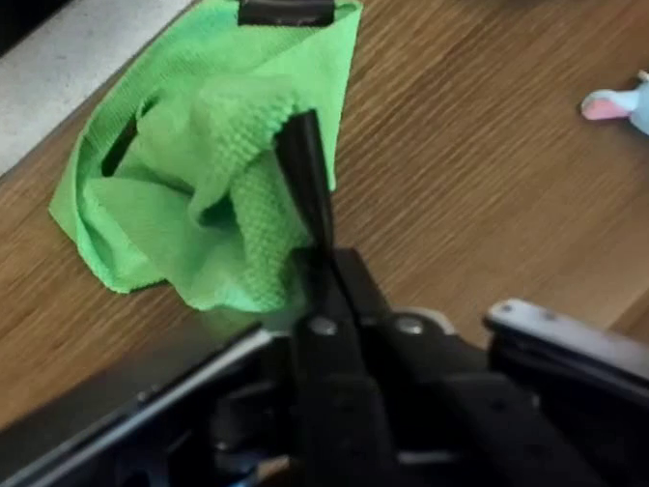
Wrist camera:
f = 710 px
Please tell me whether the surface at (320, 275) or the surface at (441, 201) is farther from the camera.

surface at (441, 201)

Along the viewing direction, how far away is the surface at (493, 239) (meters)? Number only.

0.389

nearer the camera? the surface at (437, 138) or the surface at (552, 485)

surface at (552, 485)

